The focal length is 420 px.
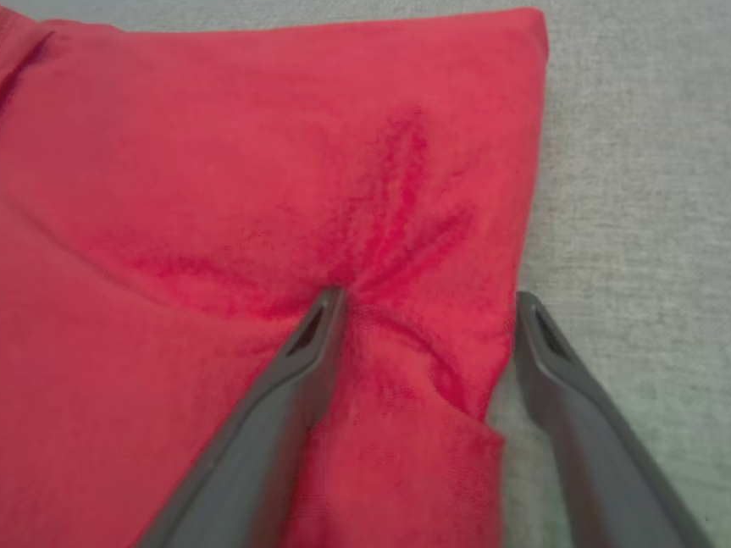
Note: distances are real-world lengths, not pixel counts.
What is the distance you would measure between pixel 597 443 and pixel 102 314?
11.5 cm

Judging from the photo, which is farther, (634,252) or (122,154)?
(122,154)

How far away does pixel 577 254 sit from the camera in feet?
0.306

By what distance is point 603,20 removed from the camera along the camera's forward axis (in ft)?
0.442

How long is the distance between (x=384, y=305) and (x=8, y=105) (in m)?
0.151

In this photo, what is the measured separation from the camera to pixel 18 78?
0.159 m

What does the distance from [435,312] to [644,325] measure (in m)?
0.046

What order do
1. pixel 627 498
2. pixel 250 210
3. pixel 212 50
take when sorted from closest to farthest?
pixel 627 498, pixel 250 210, pixel 212 50

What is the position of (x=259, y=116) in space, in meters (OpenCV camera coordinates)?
(-0.029, -0.044, 0.122)

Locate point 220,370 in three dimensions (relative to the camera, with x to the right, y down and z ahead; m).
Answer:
(-0.033, 0.022, 0.100)

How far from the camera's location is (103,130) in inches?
5.36

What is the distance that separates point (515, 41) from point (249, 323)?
101 mm

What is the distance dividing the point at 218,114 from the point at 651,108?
0.410ft

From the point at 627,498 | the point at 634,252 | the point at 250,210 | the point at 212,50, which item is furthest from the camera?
the point at 212,50

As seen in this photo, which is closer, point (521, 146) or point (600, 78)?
point (521, 146)

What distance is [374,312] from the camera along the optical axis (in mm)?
100

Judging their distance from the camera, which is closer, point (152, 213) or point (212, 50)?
point (152, 213)

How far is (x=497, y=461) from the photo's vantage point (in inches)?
3.11

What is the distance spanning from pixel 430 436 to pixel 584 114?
0.329 feet

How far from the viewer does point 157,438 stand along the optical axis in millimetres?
96

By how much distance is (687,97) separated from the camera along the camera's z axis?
10.7 cm

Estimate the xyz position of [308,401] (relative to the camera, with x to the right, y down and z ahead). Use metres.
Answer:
(-0.011, 0.025, 0.084)

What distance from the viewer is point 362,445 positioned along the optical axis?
0.086 meters
